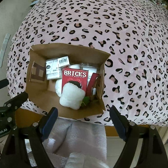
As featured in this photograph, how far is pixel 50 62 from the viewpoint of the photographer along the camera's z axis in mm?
247

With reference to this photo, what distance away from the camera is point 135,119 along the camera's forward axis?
260 millimetres

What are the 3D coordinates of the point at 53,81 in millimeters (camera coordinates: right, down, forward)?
(-113, -10, 276)

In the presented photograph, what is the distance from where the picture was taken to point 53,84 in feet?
0.910

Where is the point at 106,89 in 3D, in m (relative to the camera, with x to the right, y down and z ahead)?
(0.078, 0.018, 0.270)

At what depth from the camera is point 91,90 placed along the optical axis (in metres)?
0.253

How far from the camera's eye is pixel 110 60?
270 mm

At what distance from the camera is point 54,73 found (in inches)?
9.76

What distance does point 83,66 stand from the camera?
261 millimetres

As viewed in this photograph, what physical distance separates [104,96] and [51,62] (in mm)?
219

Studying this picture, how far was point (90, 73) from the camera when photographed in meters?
0.258

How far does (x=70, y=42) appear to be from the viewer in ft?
0.917

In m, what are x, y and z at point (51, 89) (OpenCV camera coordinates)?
(-0.120, 0.019, 0.278)
